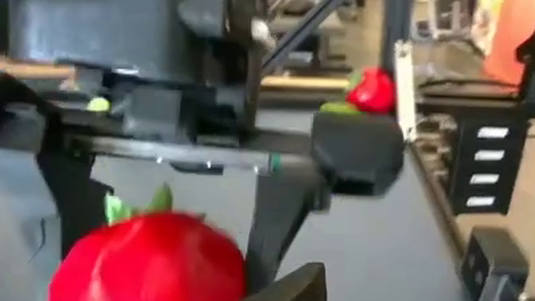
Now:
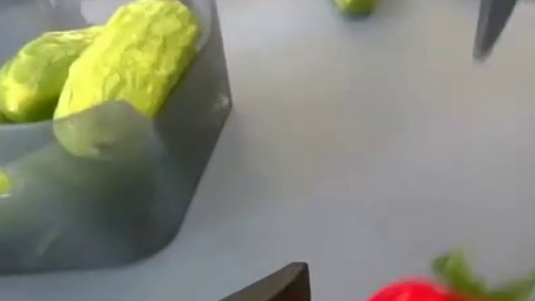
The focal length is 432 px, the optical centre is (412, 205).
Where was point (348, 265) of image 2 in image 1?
out of view
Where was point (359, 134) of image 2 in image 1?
hidden
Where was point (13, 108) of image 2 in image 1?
out of view
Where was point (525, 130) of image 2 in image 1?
hidden
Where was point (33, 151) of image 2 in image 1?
out of view
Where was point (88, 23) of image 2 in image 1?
out of view
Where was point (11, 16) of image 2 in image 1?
out of view
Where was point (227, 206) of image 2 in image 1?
out of view
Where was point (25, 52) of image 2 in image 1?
out of view
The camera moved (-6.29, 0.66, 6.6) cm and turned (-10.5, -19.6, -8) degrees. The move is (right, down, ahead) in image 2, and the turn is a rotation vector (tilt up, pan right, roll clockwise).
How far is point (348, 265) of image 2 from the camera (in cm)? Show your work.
In image 1: out of view, so can't triangulate
Depth ~ 20.7 cm
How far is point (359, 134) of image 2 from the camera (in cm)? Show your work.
In image 1: hidden, so can't triangulate
Depth ~ 29.4 cm
